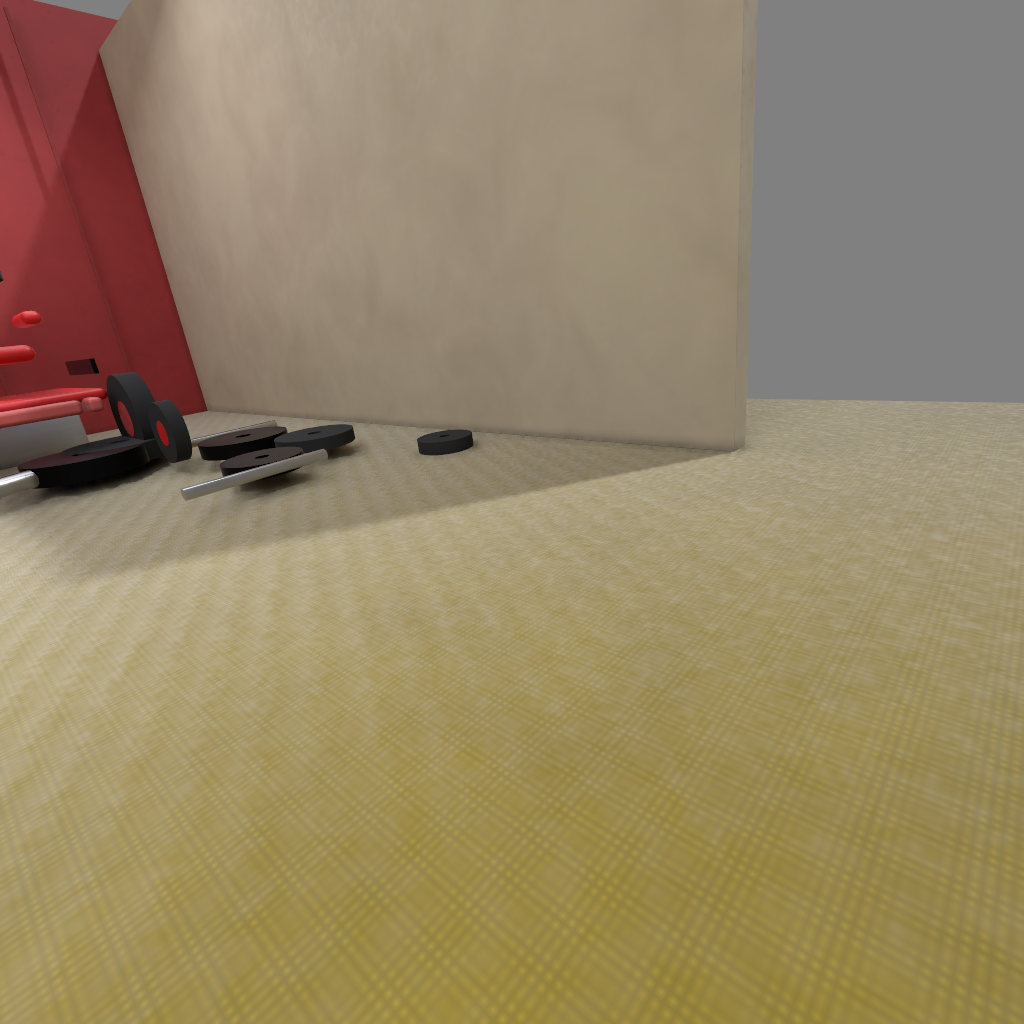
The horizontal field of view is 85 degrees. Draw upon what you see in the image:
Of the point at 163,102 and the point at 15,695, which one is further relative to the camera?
the point at 163,102

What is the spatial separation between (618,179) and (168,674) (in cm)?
172.8

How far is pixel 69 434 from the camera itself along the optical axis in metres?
3.166

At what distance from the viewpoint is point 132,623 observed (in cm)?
109.8

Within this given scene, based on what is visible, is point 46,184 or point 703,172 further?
point 46,184

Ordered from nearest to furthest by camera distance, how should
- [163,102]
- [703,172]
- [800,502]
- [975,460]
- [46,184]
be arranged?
[800,502] → [975,460] → [703,172] → [163,102] → [46,184]

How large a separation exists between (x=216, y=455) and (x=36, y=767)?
5.694 feet

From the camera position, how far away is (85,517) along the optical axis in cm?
188.0

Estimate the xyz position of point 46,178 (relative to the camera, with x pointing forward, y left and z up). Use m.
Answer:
(3.597, 3.001, 2.150)

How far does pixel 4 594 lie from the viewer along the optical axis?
4.321ft

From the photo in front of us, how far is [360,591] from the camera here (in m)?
1.114

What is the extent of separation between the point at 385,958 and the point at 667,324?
169.1 centimetres

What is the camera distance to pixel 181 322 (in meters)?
4.271

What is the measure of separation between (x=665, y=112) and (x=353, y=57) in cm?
145.0

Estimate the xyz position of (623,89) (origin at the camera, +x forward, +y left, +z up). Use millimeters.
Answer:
(1590, -318, 1204)

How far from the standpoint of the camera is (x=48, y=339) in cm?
372.2

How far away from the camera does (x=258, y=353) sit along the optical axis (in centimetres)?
359.9

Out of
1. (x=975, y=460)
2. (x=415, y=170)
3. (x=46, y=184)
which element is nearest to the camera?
(x=975, y=460)

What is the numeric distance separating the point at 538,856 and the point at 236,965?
27.2 cm

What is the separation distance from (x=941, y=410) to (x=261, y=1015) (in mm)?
2333

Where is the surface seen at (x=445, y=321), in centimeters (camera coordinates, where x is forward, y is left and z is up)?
(237.3, 28.3, 81.0)

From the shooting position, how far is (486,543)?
49.99 inches

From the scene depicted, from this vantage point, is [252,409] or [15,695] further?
[252,409]
